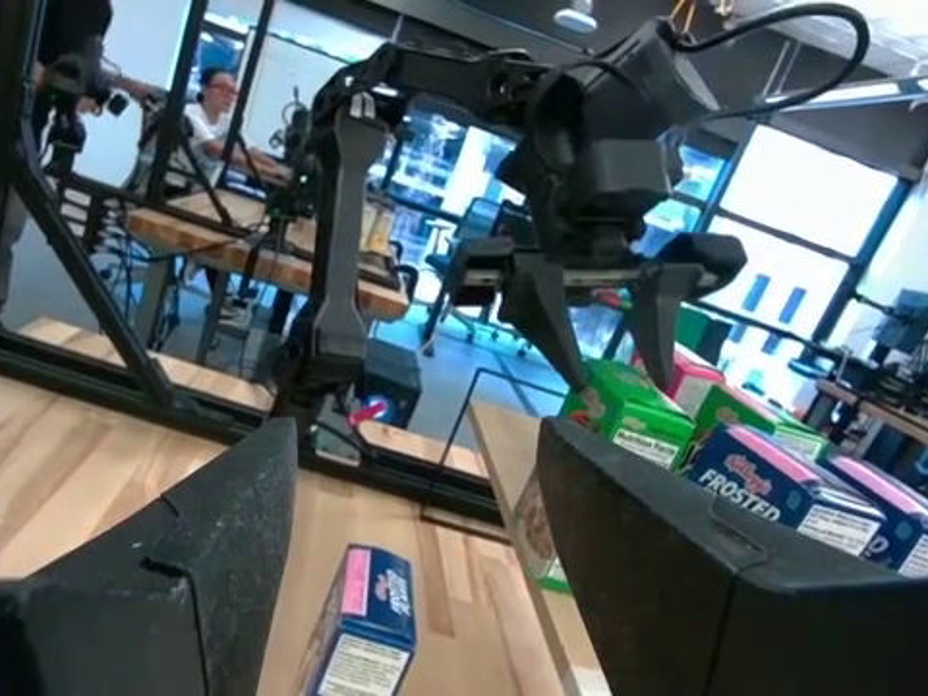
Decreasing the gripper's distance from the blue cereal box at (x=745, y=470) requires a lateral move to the right.
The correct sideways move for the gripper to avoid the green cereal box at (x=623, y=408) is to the left.
